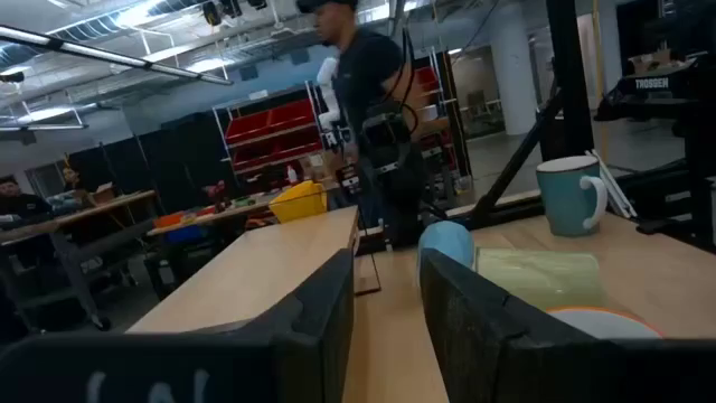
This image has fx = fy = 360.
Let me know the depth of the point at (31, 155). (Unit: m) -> The point at (31, 155) sits about 4.463 metres away.
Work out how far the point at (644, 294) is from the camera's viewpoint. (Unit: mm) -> That's 412 millimetres.
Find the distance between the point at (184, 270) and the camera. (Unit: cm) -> 287.8 centimetres or so.
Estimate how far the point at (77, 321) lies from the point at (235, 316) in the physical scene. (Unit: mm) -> roughly 3902 millimetres
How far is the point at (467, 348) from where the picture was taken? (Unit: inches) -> About 2.9 inches from the camera.
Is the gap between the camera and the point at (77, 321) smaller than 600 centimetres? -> Yes.
